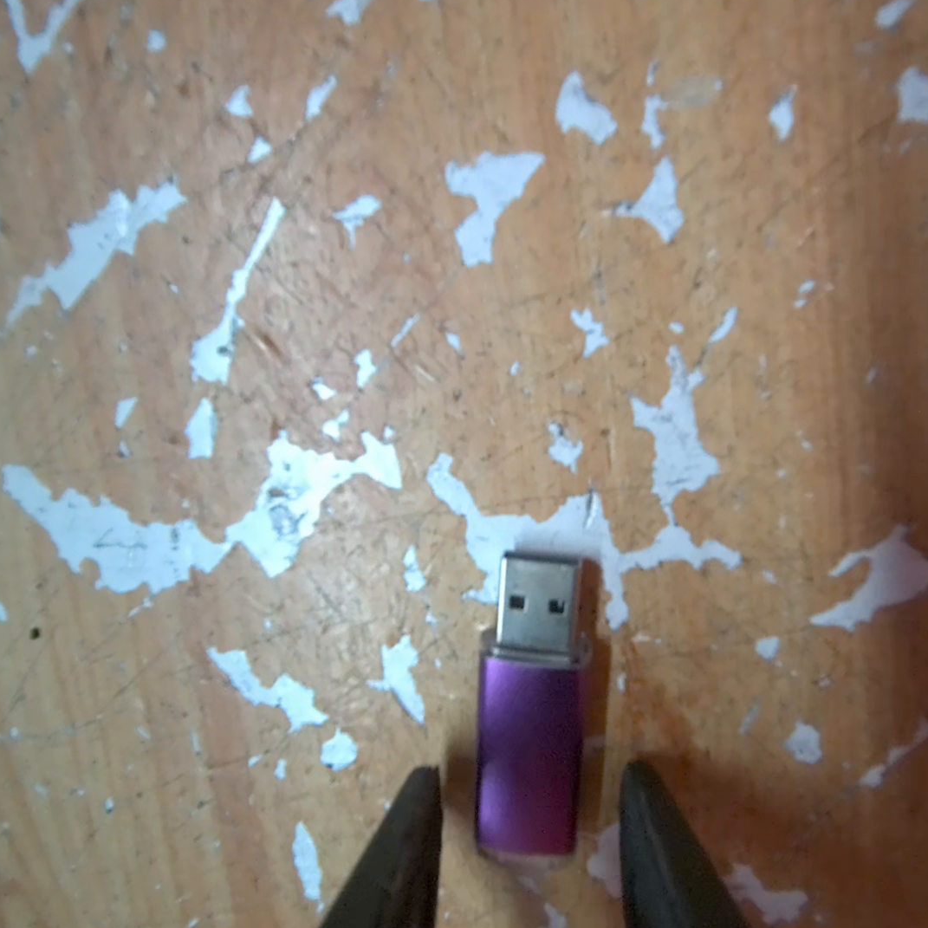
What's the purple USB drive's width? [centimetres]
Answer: 1.6 centimeters
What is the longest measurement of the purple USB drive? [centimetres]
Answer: 4.8 centimeters
